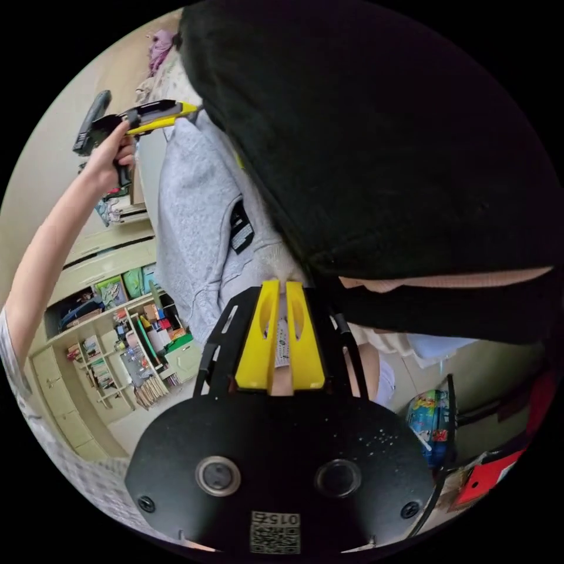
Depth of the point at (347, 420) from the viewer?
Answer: 4 centimetres.
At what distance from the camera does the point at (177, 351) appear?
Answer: 161 centimetres.
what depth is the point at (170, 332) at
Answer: 185 centimetres.
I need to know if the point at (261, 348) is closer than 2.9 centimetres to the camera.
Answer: No.
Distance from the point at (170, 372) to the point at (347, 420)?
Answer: 218 centimetres.
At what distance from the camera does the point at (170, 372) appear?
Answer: 149 centimetres.
